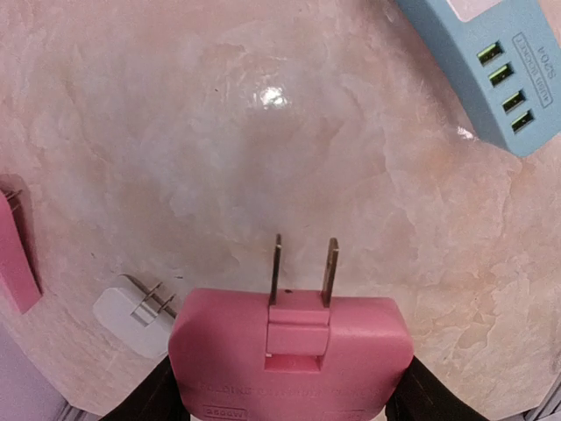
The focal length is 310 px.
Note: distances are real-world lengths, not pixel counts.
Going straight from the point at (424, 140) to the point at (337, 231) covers 2.6 in.
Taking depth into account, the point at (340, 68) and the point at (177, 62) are 3.1 in apart.
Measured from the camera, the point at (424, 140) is 5.4 in away.
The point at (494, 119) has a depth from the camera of 3.9 in.
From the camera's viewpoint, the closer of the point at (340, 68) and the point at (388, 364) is the point at (388, 364).
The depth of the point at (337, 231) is 6.4 in.
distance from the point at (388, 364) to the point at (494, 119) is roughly 3.9 in
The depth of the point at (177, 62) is 5.3 in.
